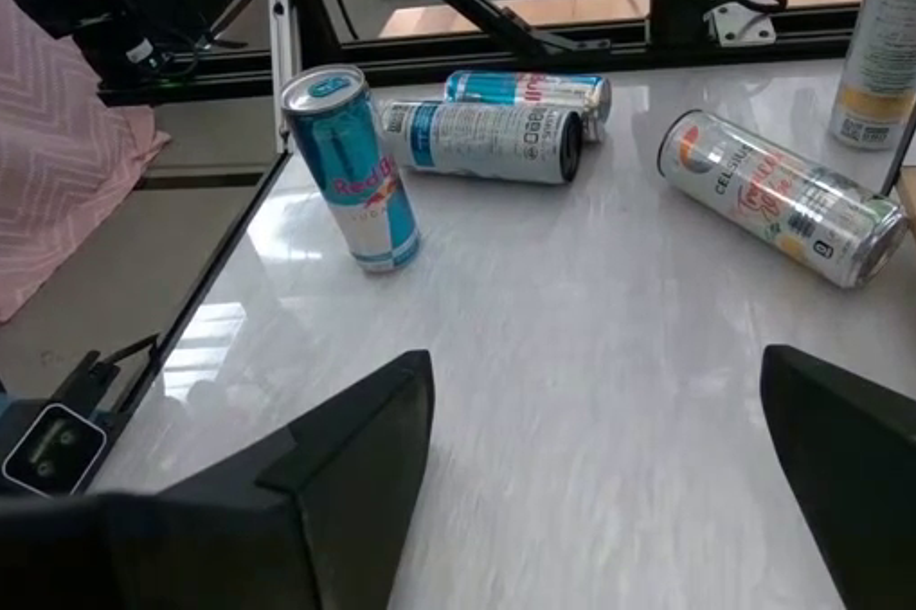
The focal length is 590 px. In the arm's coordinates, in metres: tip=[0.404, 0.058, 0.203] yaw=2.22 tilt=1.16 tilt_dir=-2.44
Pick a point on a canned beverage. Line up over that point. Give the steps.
Canned beverage: at (834, 224)
Where the gripper would land: below the picture
Offset right in the picture ~ 0.140 m
Offset up in the picture ~ 0.195 m
Picture right, in the arm's axes = (cos(yaw), sin(yaw)) = (cos(2.22), sin(2.22)) = (-0.605, 0.797)
Picture up, in the arm's axes = (-sin(yaw), cos(yaw)) = (-0.797, -0.605)
Move = offset right * picture right + offset up * picture up = 0.140 * (-0.605, 0.797) + 0.195 * (-0.797, -0.605) = (-0.240, -0.006) m
Goal = tip + move = (0.404, 0.058) + (-0.240, -0.006) = (0.164, 0.052) m
Length of the move = sqrt((-0.240)**2 + (-0.006)**2) = 0.240 m
Lined up to begin with (within 0.02 m)? 0.240 >= 0.02, so no
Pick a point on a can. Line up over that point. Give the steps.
Can: at (513, 143)
Where the gripper would land: below the picture
Offset right in the picture ~ -0.049 m
Offset up in the picture ~ 0.313 m
Picture right, in the arm's axes = (cos(yaw), sin(yaw)) = (cos(2.22), sin(2.22)) = (-0.605, 0.797)
Picture up, in the arm's axes = (-sin(yaw), cos(yaw)) = (-0.797, -0.605)
Move = offset right * picture right + offset up * picture up = -0.049 * (-0.605, 0.797) + 0.313 * (-0.797, -0.605) = (-0.220, -0.228) m
Goal = tip + move = (0.404, 0.058) + (-0.220, -0.228) = (0.184, -0.170) m
Length of the move = sqrt((-0.220)**2 + (-0.228)**2) = 0.317 m
Lined up to begin with (within 0.02 m)? 0.317 >= 0.02, so no
